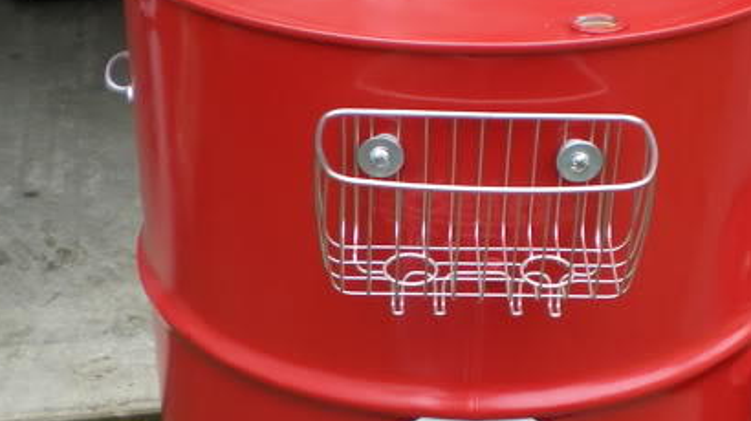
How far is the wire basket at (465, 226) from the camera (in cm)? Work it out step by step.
Endpoints: (314, 209), (650, 213)
True size ≈ 23.1 cm
Apparent size = sqrt((650 - 314)^2 + (213 - 209)^2) = 336 px
Focal length ≈ 1610 px
Depth = focal length * true size / apparent size = 1610 * 23.1 / 336 = 110.7 cm
